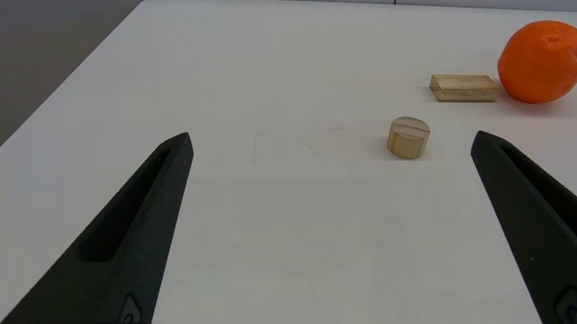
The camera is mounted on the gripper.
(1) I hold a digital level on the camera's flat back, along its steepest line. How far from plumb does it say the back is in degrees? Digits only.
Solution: 42
